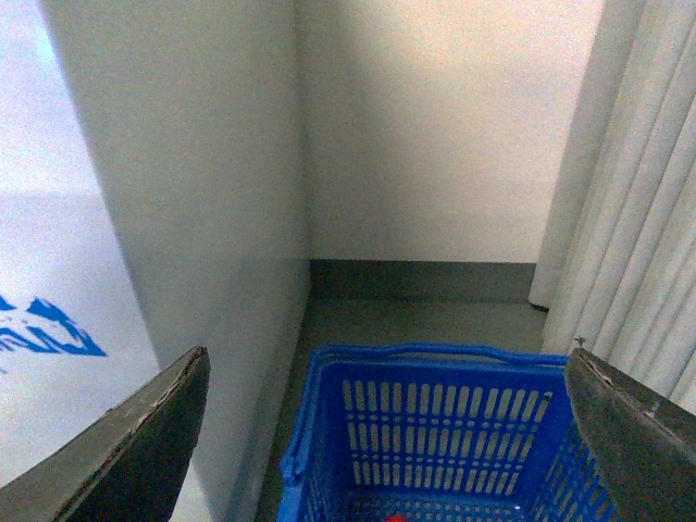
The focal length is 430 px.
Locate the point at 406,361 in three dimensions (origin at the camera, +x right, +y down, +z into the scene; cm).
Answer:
(6.6, 10.8, 49.2)

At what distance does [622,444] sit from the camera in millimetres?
81

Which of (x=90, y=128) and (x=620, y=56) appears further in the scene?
(x=620, y=56)

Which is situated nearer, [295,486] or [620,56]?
[295,486]

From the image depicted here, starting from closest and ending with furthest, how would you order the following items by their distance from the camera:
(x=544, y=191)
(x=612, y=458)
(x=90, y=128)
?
(x=612, y=458) < (x=90, y=128) < (x=544, y=191)

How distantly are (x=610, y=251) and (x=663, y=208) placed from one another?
0.099 meters

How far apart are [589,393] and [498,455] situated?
0.559 meters

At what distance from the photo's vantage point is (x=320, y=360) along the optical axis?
1.575 feet

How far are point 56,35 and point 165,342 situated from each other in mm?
180

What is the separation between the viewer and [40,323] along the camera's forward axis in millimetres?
262

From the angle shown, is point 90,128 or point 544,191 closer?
point 90,128

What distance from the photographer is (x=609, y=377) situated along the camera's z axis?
86 mm

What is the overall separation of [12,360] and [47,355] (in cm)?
2.9

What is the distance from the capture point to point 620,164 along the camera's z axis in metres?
0.555

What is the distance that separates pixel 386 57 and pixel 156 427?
671mm

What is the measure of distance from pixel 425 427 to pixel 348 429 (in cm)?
10.1

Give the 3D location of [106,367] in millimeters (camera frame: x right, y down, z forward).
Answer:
(-160, 66, 283)

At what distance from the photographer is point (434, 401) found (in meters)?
0.551

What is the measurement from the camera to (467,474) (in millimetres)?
585

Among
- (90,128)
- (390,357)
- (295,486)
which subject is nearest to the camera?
(90,128)

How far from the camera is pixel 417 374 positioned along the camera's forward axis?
0.491 m

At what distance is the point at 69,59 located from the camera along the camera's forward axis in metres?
0.188

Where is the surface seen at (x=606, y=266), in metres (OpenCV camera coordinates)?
(0.359, 0.001, 0.599)
